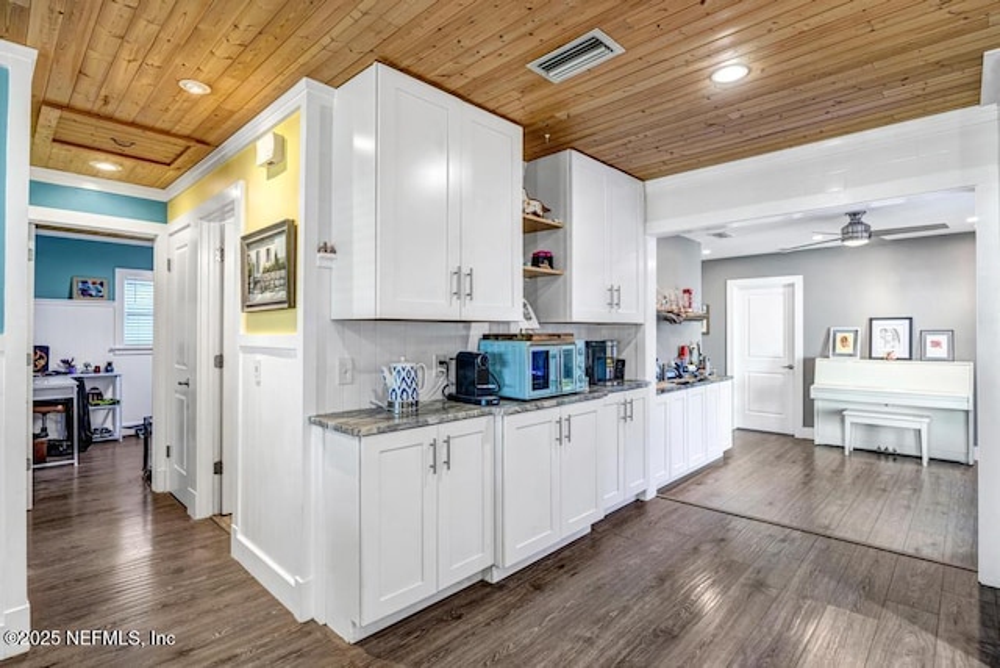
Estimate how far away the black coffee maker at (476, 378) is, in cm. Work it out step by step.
Endpoints: (472, 351), (473, 404)
True size ≈ 29.8 cm
Size in pixels = √((473 - 472)² + (404 - 351)²) = 53 px
Focal length ≈ 500 px
Depth = focal length · true size / size in pixels = 500 · 29.8 / 53 = 281.1 cm
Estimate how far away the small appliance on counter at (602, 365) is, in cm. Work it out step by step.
Endpoints: (603, 339), (603, 384)
True size ≈ 33.9 cm
Size in pixels = 384 - 339 = 45 px
Depth = focal length · true size / size in pixels = 500 · 33.9 / 45 = 376.7 cm
